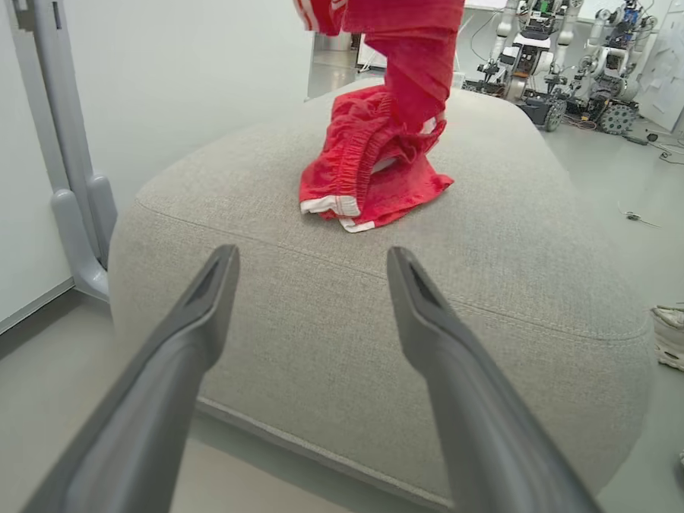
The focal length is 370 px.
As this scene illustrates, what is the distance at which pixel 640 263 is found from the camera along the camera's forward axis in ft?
3.931

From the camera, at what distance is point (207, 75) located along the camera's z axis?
802 mm

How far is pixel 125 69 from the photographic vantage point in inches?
23.11

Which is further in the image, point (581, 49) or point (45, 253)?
point (581, 49)

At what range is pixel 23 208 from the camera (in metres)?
0.485

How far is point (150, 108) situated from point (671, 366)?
3.726 ft

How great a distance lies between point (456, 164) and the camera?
478mm

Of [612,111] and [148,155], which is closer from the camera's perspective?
[148,155]

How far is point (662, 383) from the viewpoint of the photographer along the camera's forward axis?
735 millimetres

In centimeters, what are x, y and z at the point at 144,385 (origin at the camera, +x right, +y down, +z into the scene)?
(-3.5, 2.3, 6.4)

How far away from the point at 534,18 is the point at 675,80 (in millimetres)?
1247

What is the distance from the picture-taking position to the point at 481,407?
0.072m

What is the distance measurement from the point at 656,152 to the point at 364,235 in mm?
3008

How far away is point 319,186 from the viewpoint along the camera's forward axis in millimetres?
338

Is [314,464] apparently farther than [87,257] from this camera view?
No

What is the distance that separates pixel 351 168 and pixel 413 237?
0.276 feet

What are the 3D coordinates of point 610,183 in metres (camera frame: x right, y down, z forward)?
(1.262, -0.346, 1.845)

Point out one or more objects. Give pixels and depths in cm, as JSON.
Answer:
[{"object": "red shorts", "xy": [370, 166], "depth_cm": 34.2}, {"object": "jersey", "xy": [416, 61], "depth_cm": 31.4}, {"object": "grey seat", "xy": [308, 311], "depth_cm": 32.7}, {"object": "grey post", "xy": [66, 143], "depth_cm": 52.7}]
